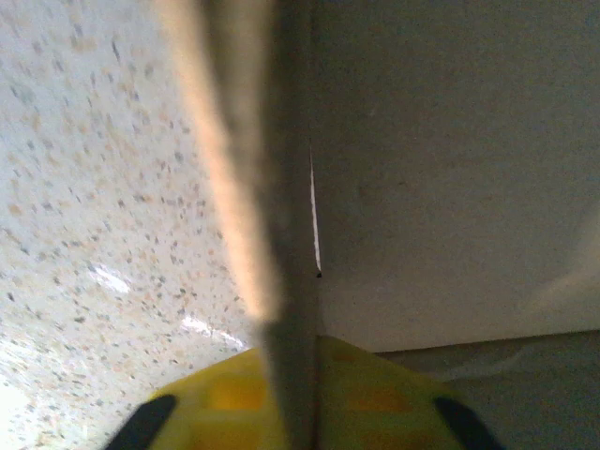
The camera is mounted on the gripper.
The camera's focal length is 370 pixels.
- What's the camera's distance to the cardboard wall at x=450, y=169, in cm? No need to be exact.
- Somewhere near 14 cm.
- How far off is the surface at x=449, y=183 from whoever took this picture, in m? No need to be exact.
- 0.14 m from the camera.
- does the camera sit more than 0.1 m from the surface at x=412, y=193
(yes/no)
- yes
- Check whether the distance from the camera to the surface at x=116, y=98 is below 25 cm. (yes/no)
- yes
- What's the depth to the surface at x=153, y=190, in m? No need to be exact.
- The depth is 0.14 m.
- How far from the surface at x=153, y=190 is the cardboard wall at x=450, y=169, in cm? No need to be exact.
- Approximately 11 cm.
